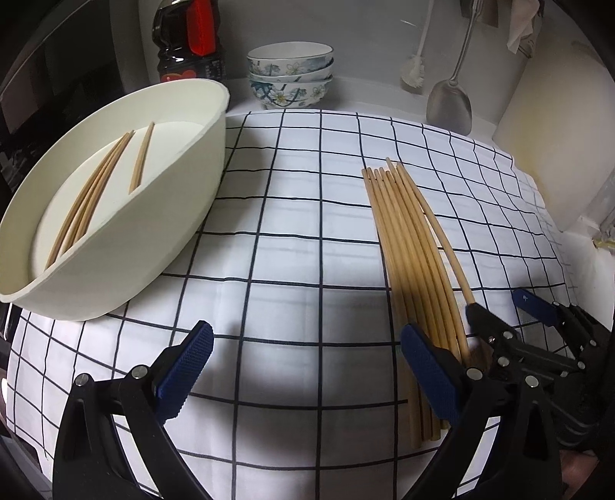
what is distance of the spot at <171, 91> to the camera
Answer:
Estimated at 19.5 cm.
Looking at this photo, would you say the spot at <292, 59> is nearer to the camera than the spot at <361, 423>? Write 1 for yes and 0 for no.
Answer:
0
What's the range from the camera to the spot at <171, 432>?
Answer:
I'd estimate 9.2 cm.
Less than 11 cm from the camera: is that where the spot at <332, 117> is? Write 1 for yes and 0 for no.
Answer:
0
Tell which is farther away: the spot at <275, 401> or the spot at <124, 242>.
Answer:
The spot at <275, 401> is further.
